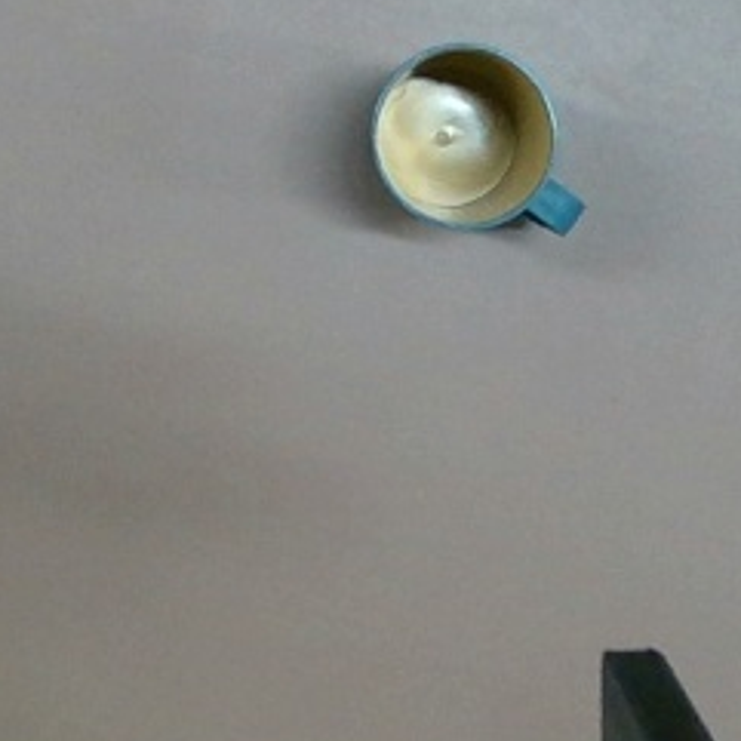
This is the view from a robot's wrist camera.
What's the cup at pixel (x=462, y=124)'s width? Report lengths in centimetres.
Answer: 9.3 cm
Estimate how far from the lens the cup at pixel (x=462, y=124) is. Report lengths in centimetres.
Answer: 61.9 cm
